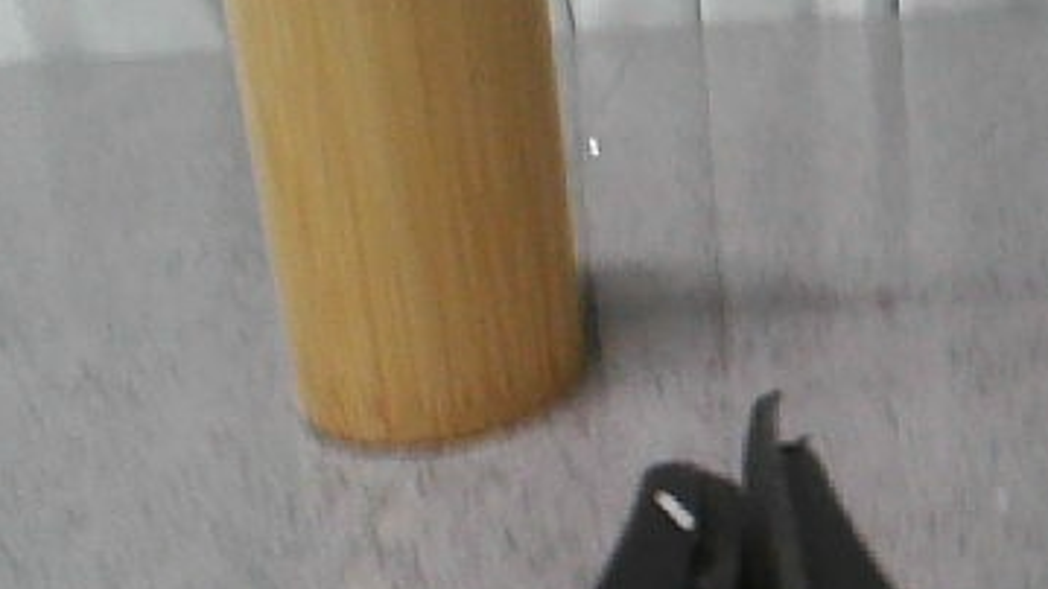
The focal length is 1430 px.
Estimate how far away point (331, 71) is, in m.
0.343
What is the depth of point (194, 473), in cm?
37.6
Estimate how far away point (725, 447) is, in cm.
36.5
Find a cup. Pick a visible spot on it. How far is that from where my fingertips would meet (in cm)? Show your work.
Where the fingertips would meet: pixel (745, 567), depth ≈ 11.7 cm
Cup: pixel (383, 16), depth ≈ 33.9 cm
Ahead = object depth - fingertip depth = 33.9 - 11.7 = 22.2 cm
Right of the fingertips ≈ -8.0 cm
Down from the fingertips ≈ -6.9 cm
Distance = √(ahead² + right² + down²) = √(22.2² + (-8.0)² + (-6.9)²) = 24.6 cm
